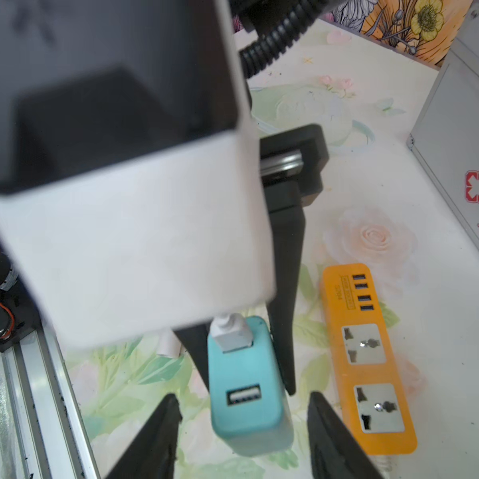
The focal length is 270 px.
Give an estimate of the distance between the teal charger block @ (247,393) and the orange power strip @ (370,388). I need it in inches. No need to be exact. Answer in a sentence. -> The actual distance between the teal charger block @ (247,393) and the orange power strip @ (370,388) is close to 7 inches.
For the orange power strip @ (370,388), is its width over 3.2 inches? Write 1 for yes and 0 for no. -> 0
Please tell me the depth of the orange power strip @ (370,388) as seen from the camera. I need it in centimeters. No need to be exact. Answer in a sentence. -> The orange power strip @ (370,388) has a depth from the camera of 23 centimeters.
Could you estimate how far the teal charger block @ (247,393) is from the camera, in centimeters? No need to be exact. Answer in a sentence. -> The estimated depth of the teal charger block @ (247,393) from the camera is 9 centimeters.
